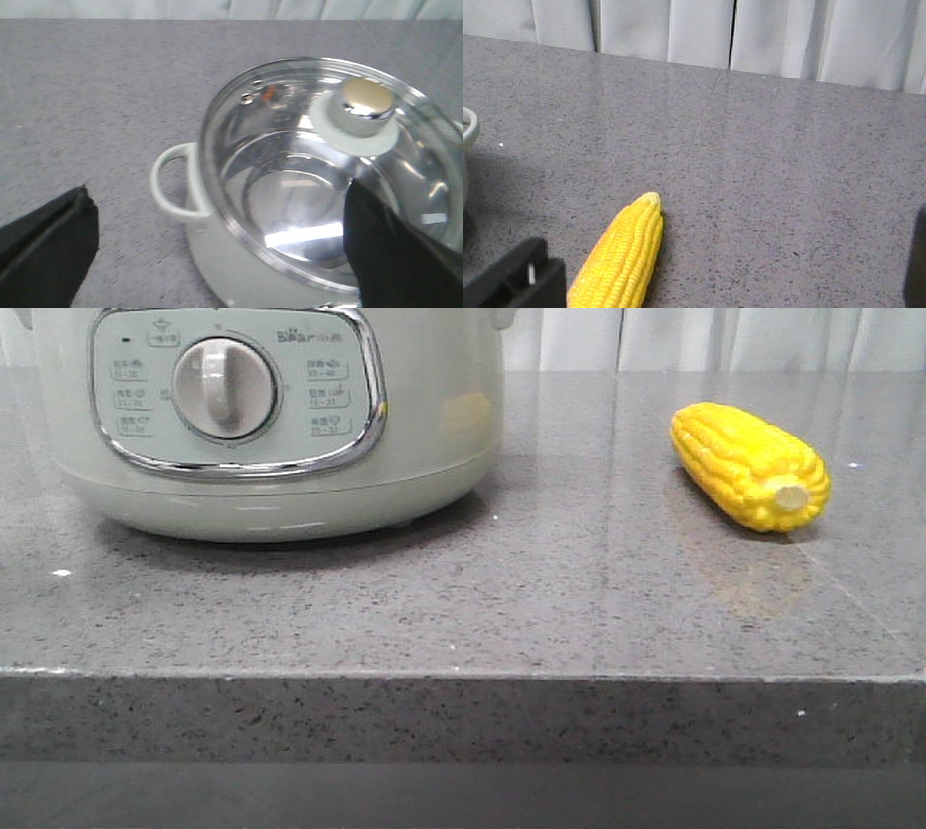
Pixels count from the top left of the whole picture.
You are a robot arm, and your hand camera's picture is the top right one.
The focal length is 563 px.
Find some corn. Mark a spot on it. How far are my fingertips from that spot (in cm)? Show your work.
Where the fingertips would meet: at (736, 274), depth ≈ 11.7 cm
Corn: at (616, 289), depth ≈ 37.6 cm
Forward = object depth − fingertip depth = 37.6 − 11.7 = 25.9 cm
Right of the fingertips ≈ -7.3 cm
Down from the fingertips ≈ 8.1 cm
Straight-line distance = √(forward² + right² + down²) = √(25.9² + (-7.3)² + 8.1²) = 28.1 cm
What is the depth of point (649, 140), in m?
0.62
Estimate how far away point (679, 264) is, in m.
0.46
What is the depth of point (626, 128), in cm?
64.2
